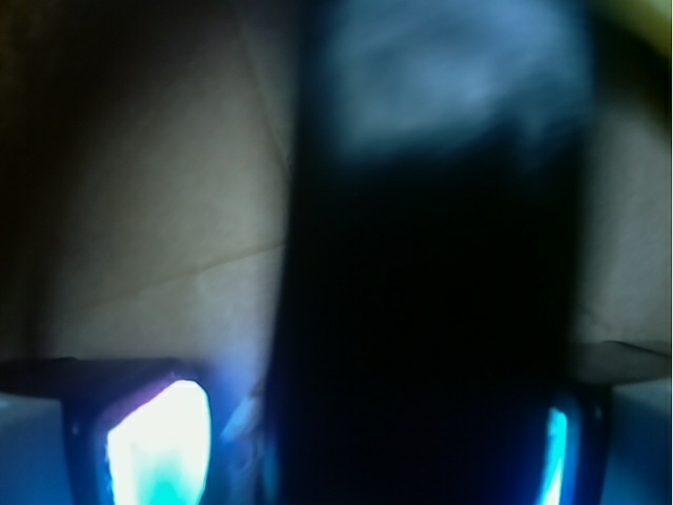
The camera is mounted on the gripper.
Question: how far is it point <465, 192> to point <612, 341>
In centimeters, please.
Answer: 4.2 centimeters

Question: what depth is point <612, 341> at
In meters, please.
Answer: 0.064 meters

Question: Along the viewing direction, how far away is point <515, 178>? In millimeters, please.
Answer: 66 millimeters

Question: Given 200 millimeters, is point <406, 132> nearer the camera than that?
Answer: Yes

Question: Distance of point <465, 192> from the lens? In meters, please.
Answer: 0.067 meters

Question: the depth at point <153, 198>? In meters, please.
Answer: 0.073 meters

